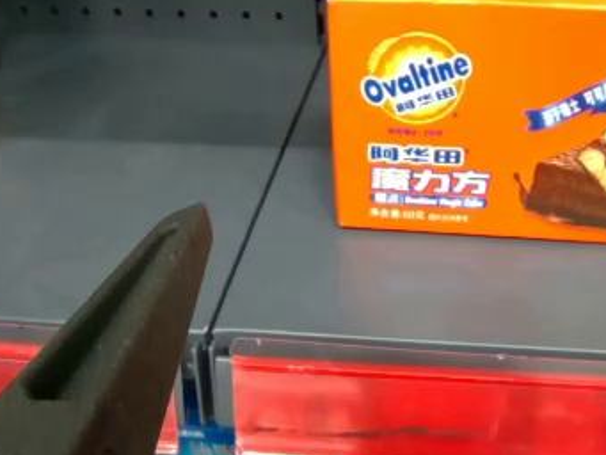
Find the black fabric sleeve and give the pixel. not in view
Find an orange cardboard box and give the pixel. (578, 102)
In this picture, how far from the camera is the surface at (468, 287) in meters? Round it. ~0.24 metres
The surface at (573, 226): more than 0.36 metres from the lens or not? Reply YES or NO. NO
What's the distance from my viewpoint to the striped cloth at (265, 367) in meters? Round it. can't see any striped cloth
